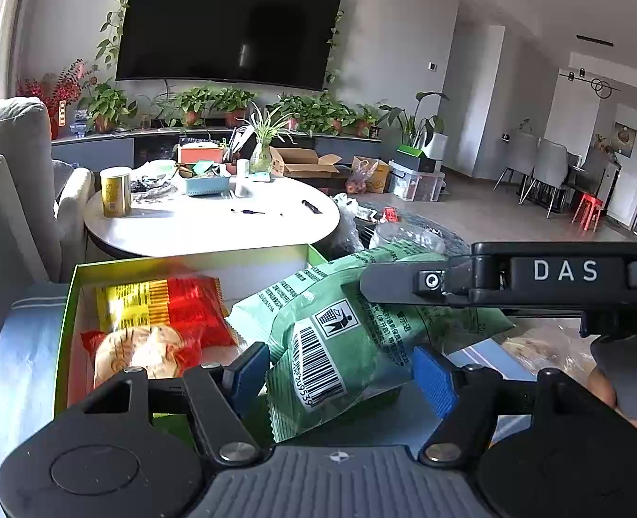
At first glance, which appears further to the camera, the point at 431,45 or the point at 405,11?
the point at 431,45

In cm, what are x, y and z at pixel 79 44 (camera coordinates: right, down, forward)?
(-156.6, -137.9, 154.8)

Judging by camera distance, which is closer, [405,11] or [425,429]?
[425,429]

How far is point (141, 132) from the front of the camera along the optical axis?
1.924m

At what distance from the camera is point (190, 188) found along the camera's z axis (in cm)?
95.8

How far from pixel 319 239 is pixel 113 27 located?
2.124 meters

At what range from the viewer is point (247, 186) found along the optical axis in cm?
113.7

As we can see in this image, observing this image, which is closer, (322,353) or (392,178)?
(322,353)

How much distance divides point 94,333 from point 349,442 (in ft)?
0.773

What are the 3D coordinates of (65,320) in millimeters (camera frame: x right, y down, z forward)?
(-209, 49, 232)

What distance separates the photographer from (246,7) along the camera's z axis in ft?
6.479

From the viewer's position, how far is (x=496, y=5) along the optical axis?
2.855m

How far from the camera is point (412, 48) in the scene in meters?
2.834

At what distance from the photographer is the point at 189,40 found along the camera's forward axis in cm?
193.0

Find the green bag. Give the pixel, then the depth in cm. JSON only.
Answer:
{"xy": [339, 343], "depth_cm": 14.1}

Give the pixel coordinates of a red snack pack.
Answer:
[161, 319]

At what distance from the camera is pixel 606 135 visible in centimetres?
389.8

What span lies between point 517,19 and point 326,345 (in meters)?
4.812

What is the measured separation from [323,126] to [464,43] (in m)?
2.407
